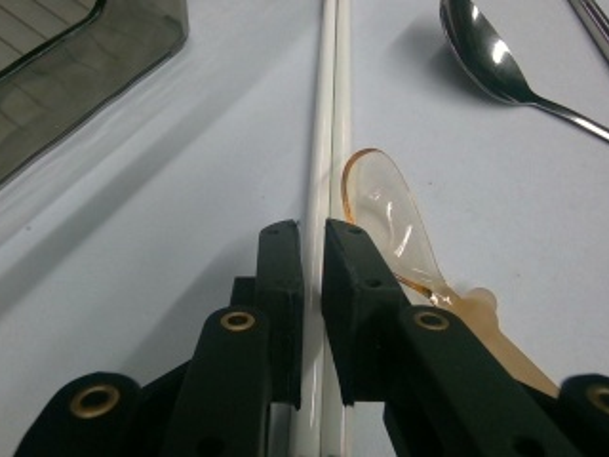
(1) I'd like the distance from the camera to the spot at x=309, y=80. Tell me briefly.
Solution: Looks like 6.1 in.
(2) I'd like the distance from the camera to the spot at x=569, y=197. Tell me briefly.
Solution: Looks like 6.0 in.
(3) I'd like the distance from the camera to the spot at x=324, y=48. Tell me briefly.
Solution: Looks like 6.4 in.
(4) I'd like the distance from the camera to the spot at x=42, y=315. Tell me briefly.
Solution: Looks like 4.2 in.
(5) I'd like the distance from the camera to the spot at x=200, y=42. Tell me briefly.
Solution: Looks like 6.1 in.
